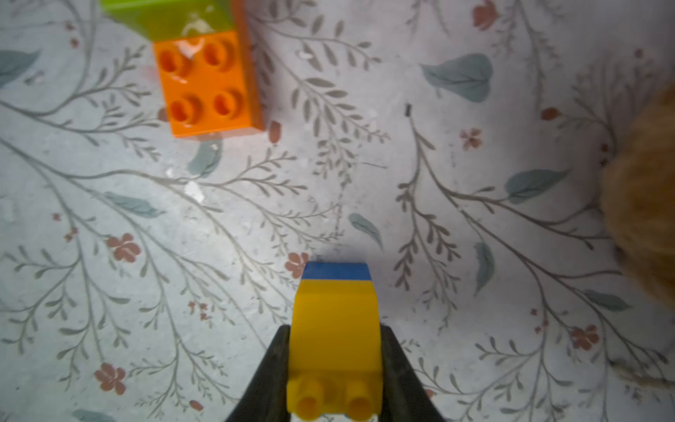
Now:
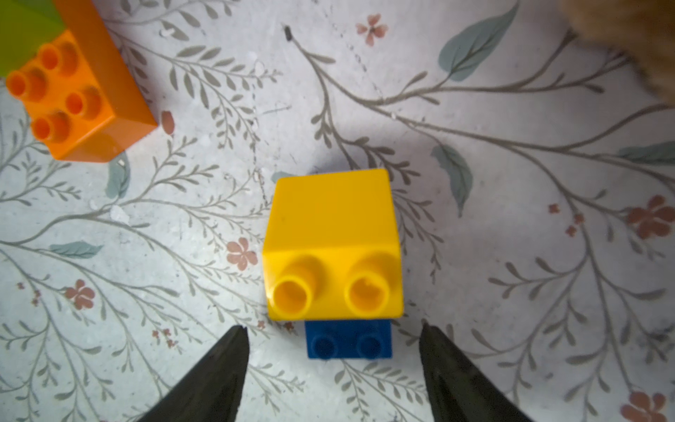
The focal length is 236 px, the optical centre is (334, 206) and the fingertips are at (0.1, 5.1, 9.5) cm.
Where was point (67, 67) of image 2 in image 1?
[223, 67]
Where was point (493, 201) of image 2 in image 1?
[500, 293]
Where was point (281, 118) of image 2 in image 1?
[375, 173]
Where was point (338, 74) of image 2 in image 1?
[433, 160]
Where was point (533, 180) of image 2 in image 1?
[530, 289]
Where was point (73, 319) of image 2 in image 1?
[107, 267]
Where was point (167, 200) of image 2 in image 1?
[248, 198]
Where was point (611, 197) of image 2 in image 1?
[569, 317]
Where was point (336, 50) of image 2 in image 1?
[439, 141]
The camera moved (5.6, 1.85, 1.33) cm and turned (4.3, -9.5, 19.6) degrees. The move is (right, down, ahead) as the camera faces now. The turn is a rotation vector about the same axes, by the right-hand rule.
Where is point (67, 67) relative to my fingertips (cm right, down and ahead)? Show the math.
Same point in image 1: (223, 67)
Lens distortion: small
With the camera's turn undone = (223, 67) rotated by (-4.3, 9.5, -19.6) degrees = (237, 132)
Parallax in x = 237 - 67 = 170 px
Pixels from centre = 237 - 334 = -97 px
Depth = (focal length * move right - pixels from centre * move ahead) / parallax = (236 * 5.6 - (-97) * 1.33) / 170 = (1321.6 - (-129.01)) / 170 = 1450.61 / 170 = 8.5 cm
Right of the camera: about -9.7 cm
Down from the camera: about -4.7 cm
Offset = (right, down, depth) - fingertips = (-9.7, -4.7, 8.5) - (0.1, 5.1, 9.5) = (-9.8, -9.8, -1.0) cm
Between the fingers? no
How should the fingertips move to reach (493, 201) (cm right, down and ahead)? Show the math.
Same point in image 1: (500, 293)
Lens distortion: small
With the camera's turn undone = (500, 293) rotated by (-4.3, 9.5, -19.6) degrees = (600, 249)
Parallax in x = 600 - 493 = 107 px
Pixels from centre = 600 - 334 = 266 px
Depth = (focal length * move right - pixels from centre * move ahead) / parallax = (236 * 5.6 - 266 * 1.33) / 107 = (1321.6 - 353.78) / 107 = 967.82 / 107 = 9.0 cm
Right of the camera = (x - centre x) * depth / focal length = (493 - 334) * 9.0 / 236 = 6.1 cm
Down from the camera = (y - centre y) * depth / focal length = (201 - 206) * 9.0 / 236 = -0.2 cm
Offset = (right, down, depth) - fingertips = (6.1, -0.2, 9.0) - (0.1, 5.1, 9.5) = (6.0, -5.3, -0.5) cm
Between the fingers? no
